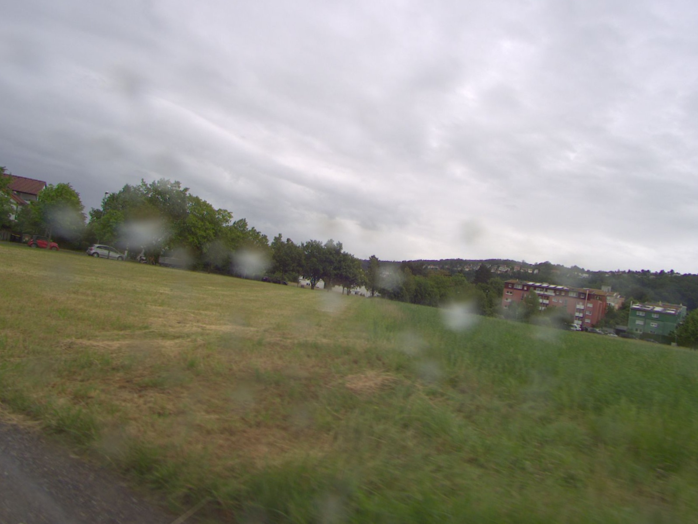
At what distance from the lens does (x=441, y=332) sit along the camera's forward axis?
1035 centimetres

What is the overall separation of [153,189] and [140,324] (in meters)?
51.5

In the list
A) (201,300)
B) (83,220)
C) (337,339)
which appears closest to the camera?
(337,339)

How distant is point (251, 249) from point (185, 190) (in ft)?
37.2

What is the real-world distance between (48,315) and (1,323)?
91 cm

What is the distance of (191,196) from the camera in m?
56.1

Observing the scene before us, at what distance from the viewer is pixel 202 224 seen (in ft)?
180

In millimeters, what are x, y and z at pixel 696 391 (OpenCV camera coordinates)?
(5796, 2067, 7093)

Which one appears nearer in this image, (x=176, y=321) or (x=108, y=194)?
(x=176, y=321)

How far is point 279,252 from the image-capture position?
67.6 metres

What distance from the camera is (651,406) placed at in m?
5.69

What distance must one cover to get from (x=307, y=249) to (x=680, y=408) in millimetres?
68017

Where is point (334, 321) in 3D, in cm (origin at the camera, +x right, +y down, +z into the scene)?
(-46, 185, 1376)

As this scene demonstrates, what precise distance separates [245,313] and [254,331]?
4.20 metres

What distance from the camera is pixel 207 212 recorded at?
187 ft

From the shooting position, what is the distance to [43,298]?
29.7 ft

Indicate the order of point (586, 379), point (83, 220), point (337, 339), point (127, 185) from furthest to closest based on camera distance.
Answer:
point (127, 185), point (83, 220), point (337, 339), point (586, 379)

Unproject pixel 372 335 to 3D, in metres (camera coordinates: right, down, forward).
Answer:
(0.55, 1.63, 9.87)

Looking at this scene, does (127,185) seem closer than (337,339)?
No

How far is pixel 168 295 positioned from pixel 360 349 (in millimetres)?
9877

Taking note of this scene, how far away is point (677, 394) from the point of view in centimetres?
601

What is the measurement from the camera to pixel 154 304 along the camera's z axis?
11.4m

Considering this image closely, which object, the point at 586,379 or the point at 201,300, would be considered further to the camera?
the point at 201,300
